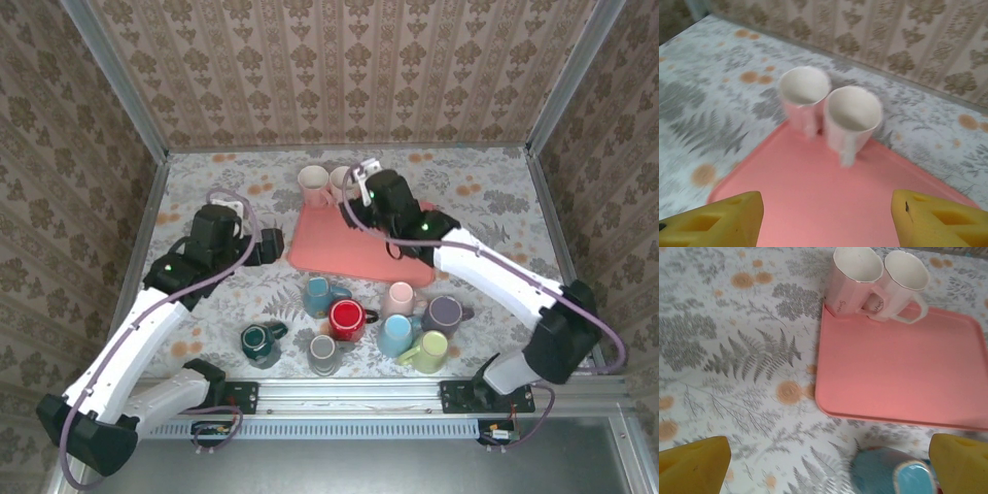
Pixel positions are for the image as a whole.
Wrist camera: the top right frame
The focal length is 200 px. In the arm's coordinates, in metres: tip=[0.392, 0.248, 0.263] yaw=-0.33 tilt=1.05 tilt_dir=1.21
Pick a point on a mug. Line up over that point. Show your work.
Mug: pixel (852, 115)
Spot straight below the gripper: (820, 243)
Error right in the image ≈ 0.053 m
Error up in the image ≈ 0.173 m
Image right, in the arm's axes = (cos(yaw), sin(yaw)) = (cos(-0.33), sin(-0.33)) = (0.946, -0.324)
Image up, in the arm's axes = (-sin(yaw), cos(yaw)) = (0.324, 0.946)
Move = error right × image right + error up × image up = 0.053 × (0.946, -0.324) + 0.173 × (0.324, 0.946) = (0.106, 0.146) m
Target = tip + move = (0.392, 0.248) + (0.106, 0.146) = (0.498, 0.394) m
Length of the move = √(0.106² + 0.146²) = 0.180 m
Already lined up (within 0.02 m)? 0.180 ≥ 0.02, so no
